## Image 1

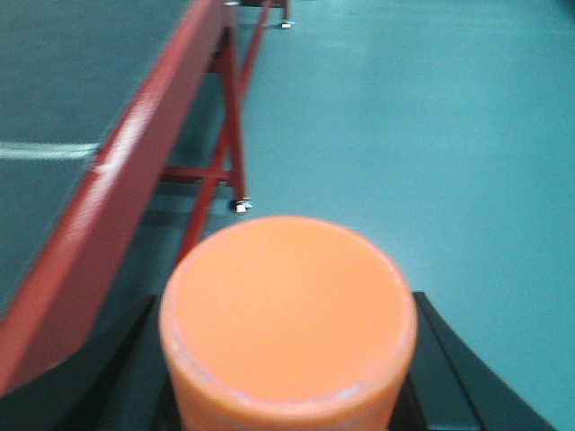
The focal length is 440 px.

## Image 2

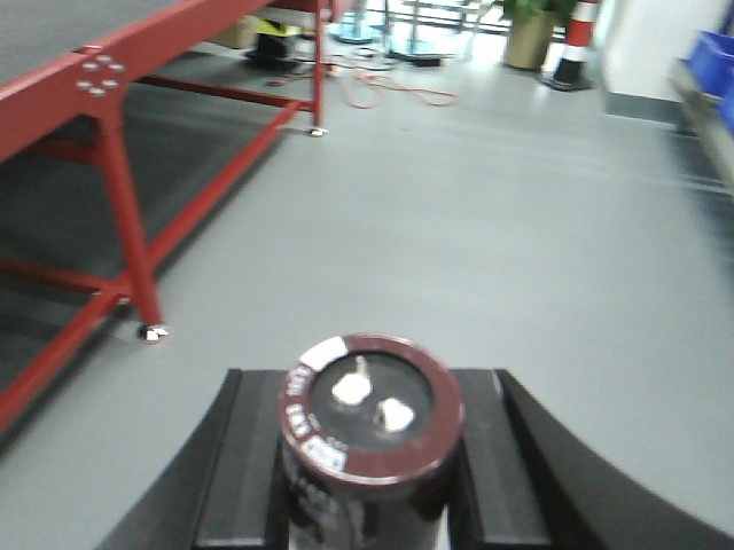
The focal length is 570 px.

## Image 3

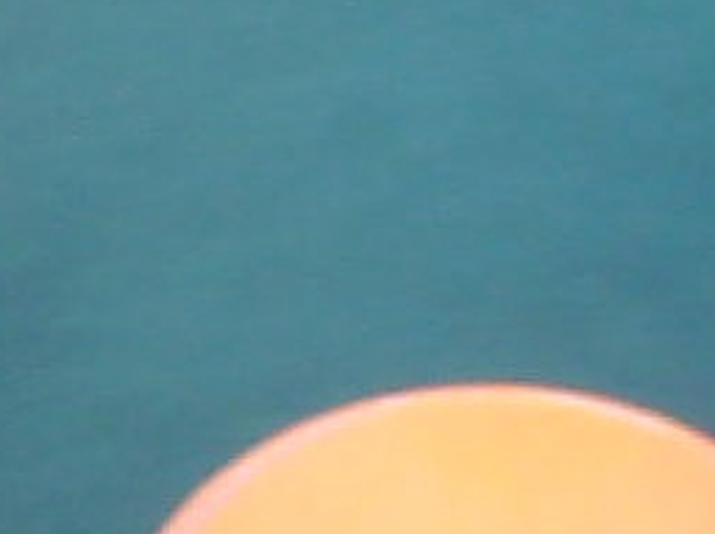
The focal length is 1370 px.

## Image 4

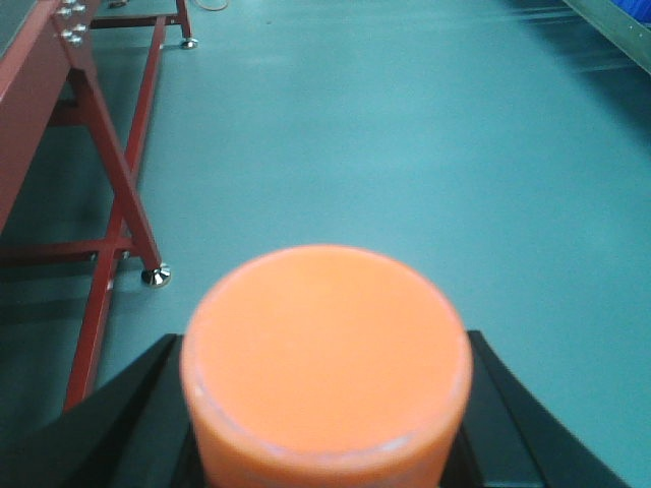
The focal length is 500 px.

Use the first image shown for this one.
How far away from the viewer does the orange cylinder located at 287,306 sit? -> 8.8 cm
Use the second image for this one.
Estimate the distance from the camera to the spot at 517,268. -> 189.4 cm
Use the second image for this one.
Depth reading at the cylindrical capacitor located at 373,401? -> 10.3 cm
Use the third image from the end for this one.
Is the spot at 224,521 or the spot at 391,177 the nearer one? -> The spot at 224,521
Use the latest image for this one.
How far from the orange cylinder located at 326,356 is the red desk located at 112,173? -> 116.4 cm
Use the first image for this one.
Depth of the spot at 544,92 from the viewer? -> 207.9 cm
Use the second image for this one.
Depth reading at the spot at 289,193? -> 225.0 cm
